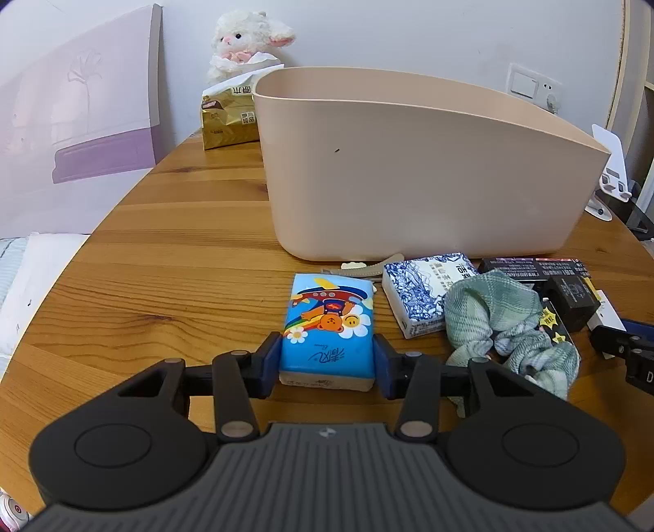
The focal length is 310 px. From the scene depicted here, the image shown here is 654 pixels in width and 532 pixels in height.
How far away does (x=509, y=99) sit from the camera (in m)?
0.278

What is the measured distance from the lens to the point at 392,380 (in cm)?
10.1

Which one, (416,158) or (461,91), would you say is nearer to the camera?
(416,158)

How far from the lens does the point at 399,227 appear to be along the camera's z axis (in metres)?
0.184

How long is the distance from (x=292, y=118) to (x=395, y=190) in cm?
6.9

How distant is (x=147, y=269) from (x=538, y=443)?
24.9 cm

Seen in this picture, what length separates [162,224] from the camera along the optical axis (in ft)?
0.831

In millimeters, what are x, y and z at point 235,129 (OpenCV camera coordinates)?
(-128, -191, 381)

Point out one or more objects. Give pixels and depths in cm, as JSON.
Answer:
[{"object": "beige plastic bin", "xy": [409, 172], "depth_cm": 15.5}, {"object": "blue cartoon tissue pack", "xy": [329, 323], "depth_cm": 14.3}, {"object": "green scrunchie", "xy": [503, 323], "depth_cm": 14.3}, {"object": "blue-and-white patterned pack", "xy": [425, 291], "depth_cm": 16.9}, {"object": "gold tissue pack", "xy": [229, 119], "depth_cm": 37.1}, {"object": "plush lamb", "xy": [245, 45], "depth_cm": 40.6}]

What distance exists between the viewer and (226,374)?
0.280 feet

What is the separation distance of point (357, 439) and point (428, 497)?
21 millimetres

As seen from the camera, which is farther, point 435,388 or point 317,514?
point 435,388

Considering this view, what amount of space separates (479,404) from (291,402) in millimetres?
98

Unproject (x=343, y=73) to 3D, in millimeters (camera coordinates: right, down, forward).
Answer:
(16, -204, 275)

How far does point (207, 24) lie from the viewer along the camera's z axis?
1.452 ft

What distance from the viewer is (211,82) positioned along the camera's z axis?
435 mm

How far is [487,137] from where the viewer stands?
138mm

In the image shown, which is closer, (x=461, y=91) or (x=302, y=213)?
(x=302, y=213)
